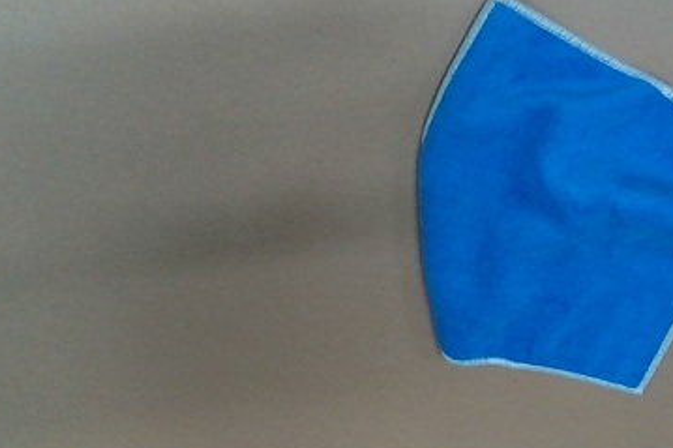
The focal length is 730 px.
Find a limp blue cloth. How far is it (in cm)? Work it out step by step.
Location: (583, 195)
Edge pixels: (490, 362), (650, 78)
Apparent span = √((650 − 490)² + (362 − 78)²) = 326 px
Physical span ≈ 22.1 cm
Distance = focal length × physical span ÷ apparent span = 730 × 22.1 ÷ 326 = 49.5 cm
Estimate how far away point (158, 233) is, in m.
0.498
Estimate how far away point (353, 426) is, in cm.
55.8
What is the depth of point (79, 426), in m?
0.568
